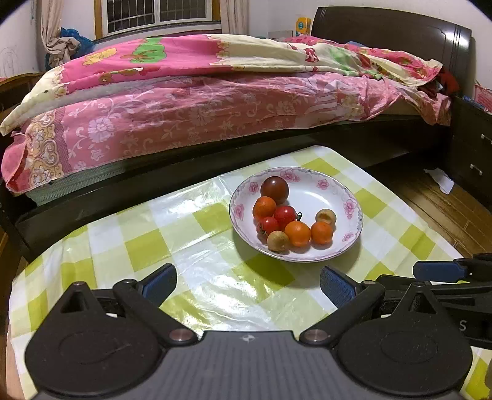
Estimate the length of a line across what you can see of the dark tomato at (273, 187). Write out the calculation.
Actual size ≈ 4.1 cm
Edges: (263, 181), (287, 196)
Size in the image = √((287 - 263)² + (196 - 181)²) = 28 px
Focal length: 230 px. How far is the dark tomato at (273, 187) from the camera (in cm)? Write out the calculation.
Distance from the camera = focal length × actual size / size in the image = 230 × 4.1 / 28 = 33.7 cm
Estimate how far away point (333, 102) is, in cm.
43.4
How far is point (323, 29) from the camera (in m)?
1.60
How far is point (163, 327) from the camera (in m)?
0.06
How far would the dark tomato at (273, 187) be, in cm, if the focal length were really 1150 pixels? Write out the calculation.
Distance from the camera = focal length × actual size / size in the image = 1150 × 4.1 / 28 = 168.4 cm
